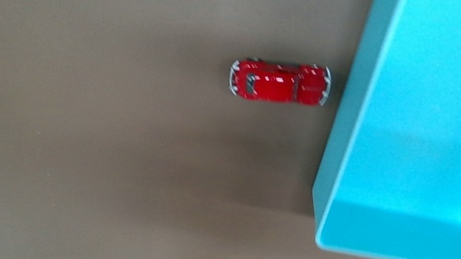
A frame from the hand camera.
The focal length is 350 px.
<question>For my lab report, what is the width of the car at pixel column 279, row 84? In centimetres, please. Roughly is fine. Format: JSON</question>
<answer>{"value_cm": 4}</answer>
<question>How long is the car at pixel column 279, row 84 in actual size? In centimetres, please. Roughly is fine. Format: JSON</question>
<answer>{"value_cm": 12}</answer>
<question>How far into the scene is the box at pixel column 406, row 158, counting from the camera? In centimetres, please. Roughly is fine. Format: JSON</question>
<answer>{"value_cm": 45}</answer>
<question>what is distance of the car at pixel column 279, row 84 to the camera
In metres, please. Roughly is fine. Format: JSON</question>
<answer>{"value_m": 0.39}</answer>
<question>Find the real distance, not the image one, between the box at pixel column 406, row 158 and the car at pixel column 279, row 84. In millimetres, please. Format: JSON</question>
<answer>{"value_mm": 203}</answer>
